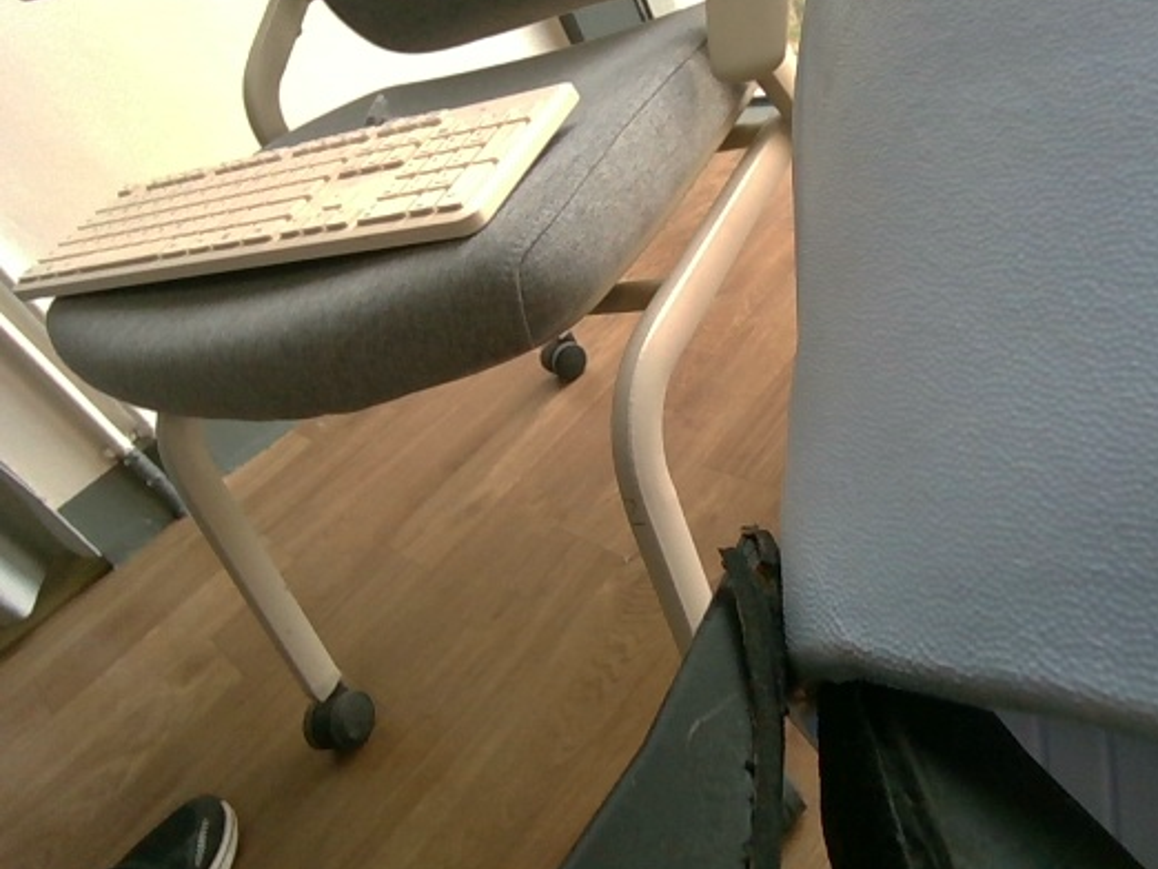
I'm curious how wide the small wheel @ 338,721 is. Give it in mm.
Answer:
61 mm
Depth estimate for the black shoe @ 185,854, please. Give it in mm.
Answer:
743 mm
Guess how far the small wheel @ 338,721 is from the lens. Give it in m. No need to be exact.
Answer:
0.82 m
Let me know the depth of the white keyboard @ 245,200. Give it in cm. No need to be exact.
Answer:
60 cm
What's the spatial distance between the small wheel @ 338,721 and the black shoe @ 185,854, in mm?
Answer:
150 mm
